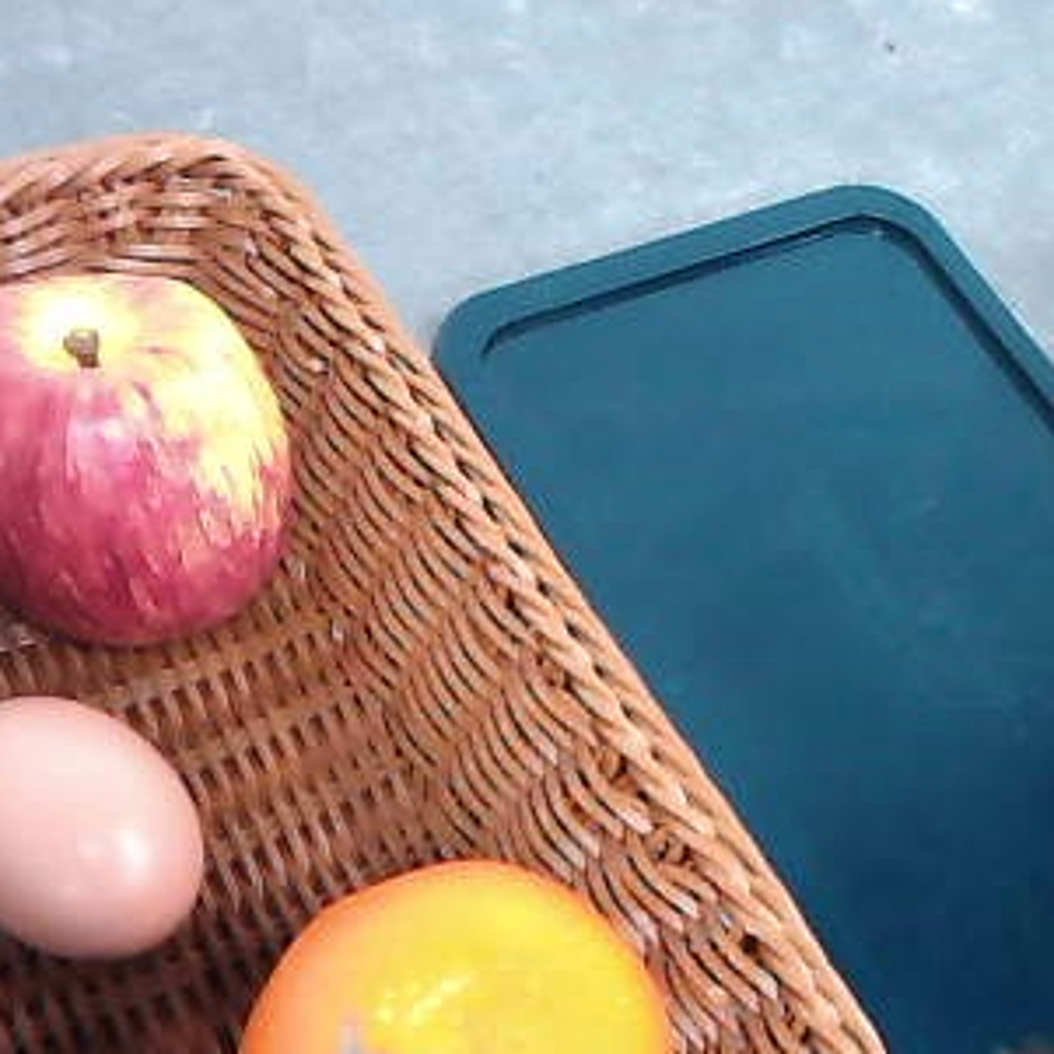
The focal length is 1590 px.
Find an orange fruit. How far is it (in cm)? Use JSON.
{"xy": [481, 978], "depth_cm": 27.1}
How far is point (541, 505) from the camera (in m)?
0.408
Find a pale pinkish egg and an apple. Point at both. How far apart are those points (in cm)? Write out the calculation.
Pale pinkish egg: at (61, 821), depth ≈ 29.4 cm
Apple: at (99, 421), depth ≈ 30.3 cm
Difference in the image plane ≈ 7.5 cm
Depth difference = 30.3 − 29.4 = 0.9 cm
Straight-line distance = √(difference in the image plane² + depth difference²) = √(7.5² + 0.9²) = 7.6 cm
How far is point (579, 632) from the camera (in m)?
0.320
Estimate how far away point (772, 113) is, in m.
0.507
